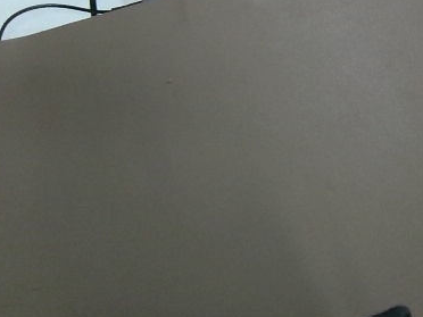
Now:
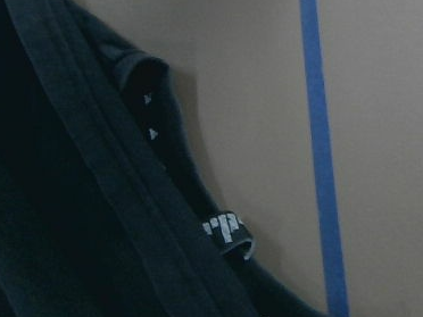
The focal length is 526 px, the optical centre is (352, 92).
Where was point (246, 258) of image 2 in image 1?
out of view
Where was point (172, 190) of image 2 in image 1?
out of view
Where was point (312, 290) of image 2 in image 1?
out of view
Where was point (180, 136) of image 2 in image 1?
out of view
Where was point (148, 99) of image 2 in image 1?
out of view
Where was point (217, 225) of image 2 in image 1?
out of view
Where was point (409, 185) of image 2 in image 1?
out of view
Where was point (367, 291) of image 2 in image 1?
out of view
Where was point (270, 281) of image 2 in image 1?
out of view
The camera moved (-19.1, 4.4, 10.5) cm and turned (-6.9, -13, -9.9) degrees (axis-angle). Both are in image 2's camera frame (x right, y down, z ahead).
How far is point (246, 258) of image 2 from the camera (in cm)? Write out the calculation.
In image 1: out of view, so can't triangulate
Depth: about 25.0 cm
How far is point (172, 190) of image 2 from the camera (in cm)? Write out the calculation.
In image 1: out of view, so can't triangulate
Depth: about 25.8 cm
